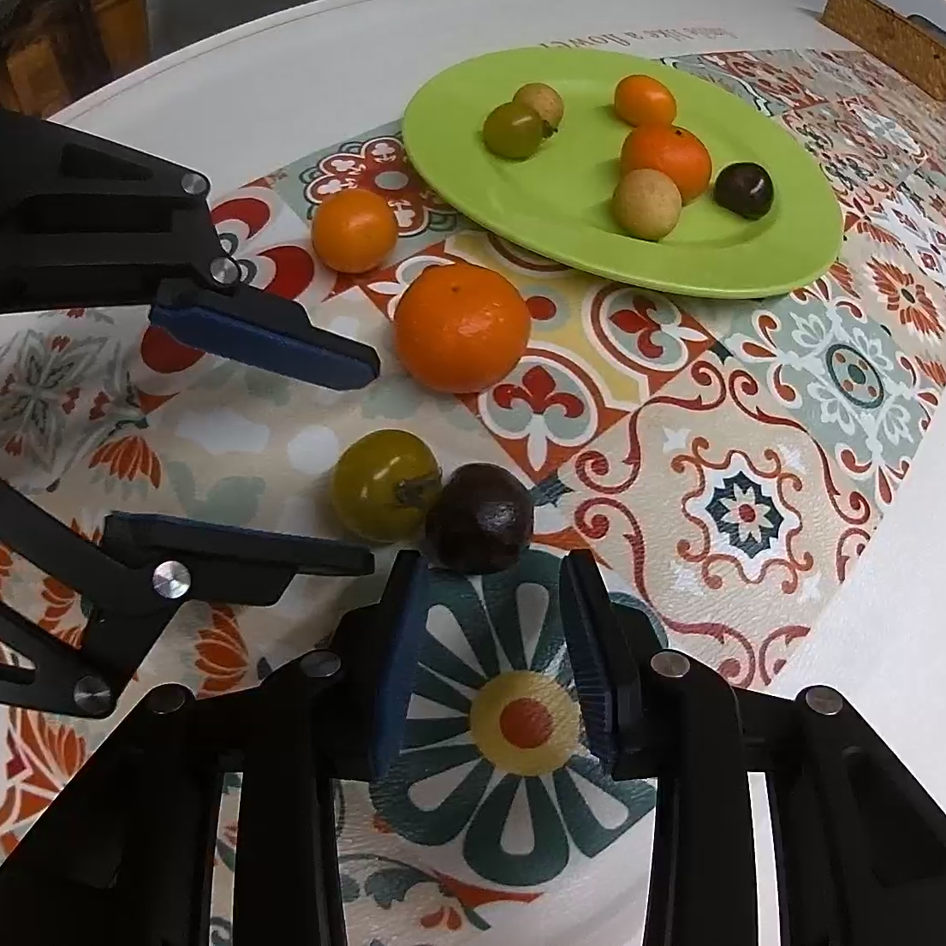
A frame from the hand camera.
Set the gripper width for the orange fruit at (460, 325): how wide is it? 39 mm
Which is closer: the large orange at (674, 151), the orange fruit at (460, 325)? The orange fruit
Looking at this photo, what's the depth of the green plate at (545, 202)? 207 mm
